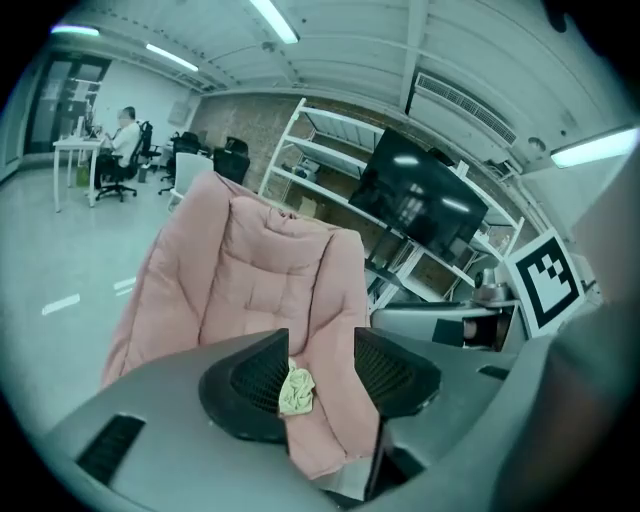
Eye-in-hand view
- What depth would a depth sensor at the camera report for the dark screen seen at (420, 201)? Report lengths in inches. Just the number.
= 42.8
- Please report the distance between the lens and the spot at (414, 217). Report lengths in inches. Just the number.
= 45.1
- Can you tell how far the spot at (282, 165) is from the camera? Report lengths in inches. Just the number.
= 65.1
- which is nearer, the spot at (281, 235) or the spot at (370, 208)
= spot at (281, 235)
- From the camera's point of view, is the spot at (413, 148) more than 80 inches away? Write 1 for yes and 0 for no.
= 0
